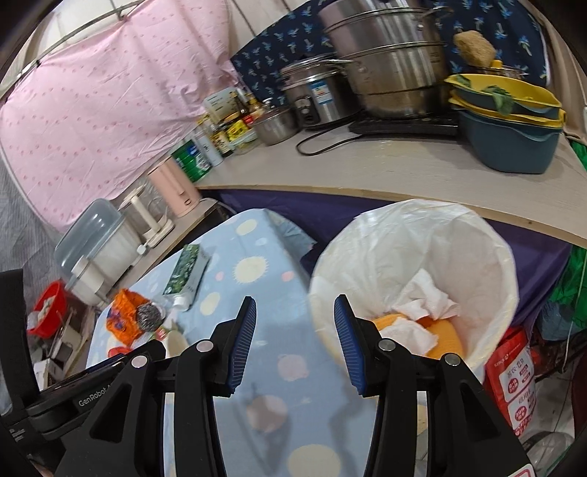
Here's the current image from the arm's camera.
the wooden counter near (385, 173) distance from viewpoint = 37.0 cm
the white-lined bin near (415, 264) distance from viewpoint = 34.6 cm
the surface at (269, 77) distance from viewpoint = 95.0 cm
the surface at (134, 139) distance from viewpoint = 77.5 cm
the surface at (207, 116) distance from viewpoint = 102.5 cm
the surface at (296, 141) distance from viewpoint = 72.8 cm
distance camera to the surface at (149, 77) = 70.0 cm
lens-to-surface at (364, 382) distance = 6.4 cm
